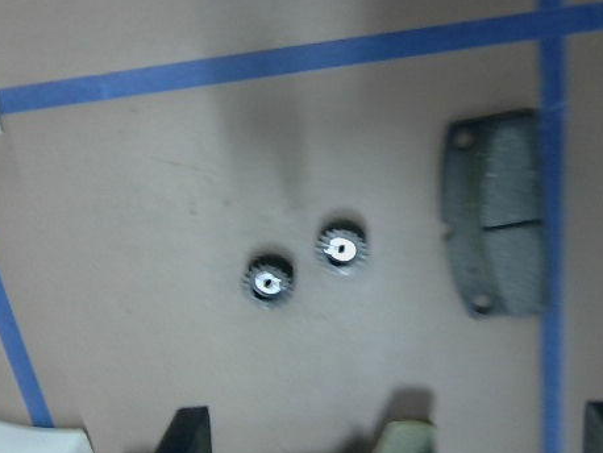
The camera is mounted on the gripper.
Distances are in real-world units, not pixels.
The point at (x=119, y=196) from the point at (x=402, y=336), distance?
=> ~5.3 in
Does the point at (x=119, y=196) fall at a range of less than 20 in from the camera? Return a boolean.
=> true
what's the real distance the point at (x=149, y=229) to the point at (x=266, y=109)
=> Roughly 2.8 in in a straight line.
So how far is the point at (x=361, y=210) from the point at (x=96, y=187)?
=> Roughly 4.3 in in a straight line.
